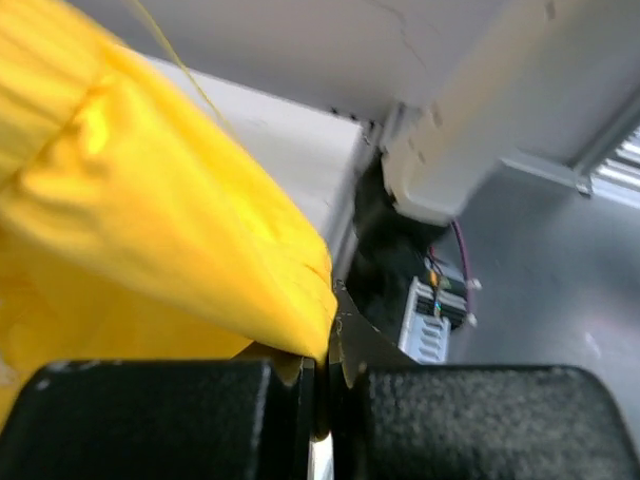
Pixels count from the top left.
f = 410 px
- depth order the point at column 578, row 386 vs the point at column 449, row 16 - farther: point at column 449, row 16
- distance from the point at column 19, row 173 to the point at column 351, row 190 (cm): 44
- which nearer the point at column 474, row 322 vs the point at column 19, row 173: point at column 19, row 173
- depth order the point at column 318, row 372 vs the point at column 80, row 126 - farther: point at column 80, row 126
